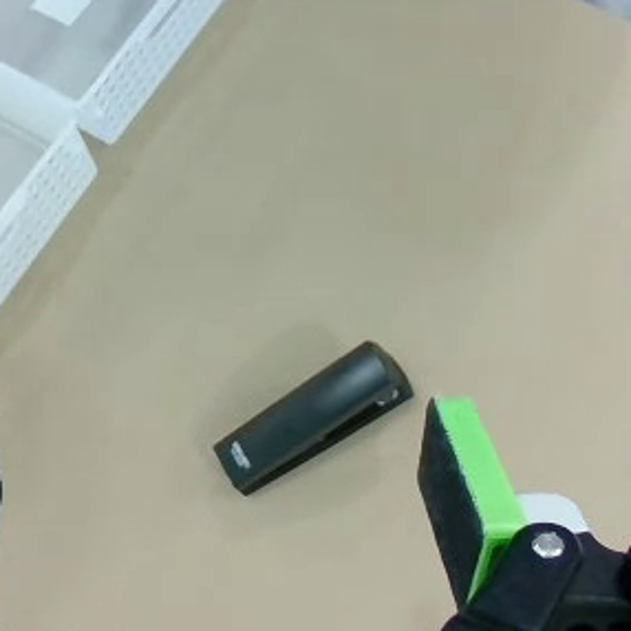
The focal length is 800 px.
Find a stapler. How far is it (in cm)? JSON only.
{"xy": [309, 418], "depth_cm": 42.6}
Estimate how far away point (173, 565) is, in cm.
45.5
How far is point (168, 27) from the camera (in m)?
0.58
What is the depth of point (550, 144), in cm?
50.9
